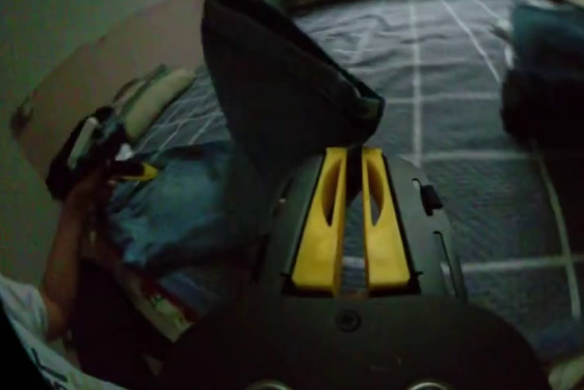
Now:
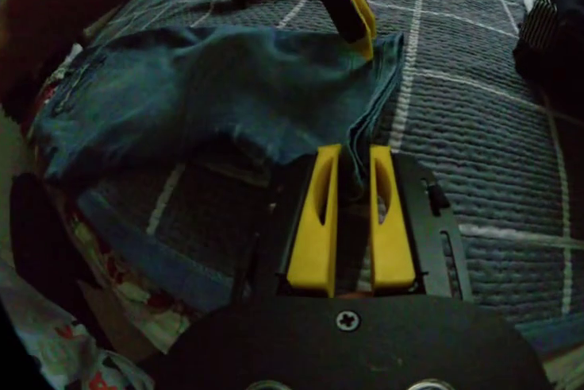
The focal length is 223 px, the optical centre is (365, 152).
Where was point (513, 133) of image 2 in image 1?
[507, 183]
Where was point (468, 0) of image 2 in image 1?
[458, 73]
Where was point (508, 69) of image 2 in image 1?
[498, 131]
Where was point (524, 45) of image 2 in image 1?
[507, 102]
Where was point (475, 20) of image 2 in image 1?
[466, 92]
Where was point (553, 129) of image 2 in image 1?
[543, 170]
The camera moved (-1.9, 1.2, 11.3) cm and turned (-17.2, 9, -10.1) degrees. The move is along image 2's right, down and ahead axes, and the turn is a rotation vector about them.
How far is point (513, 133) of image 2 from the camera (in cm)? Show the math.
Match in image 1: (507, 183)
Lens distortion: too large to triangulate
Depth: about 26.3 cm
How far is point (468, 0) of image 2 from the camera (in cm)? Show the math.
Match in image 1: (458, 73)
Lens distortion: too large to triangulate
Depth: about 44.7 cm
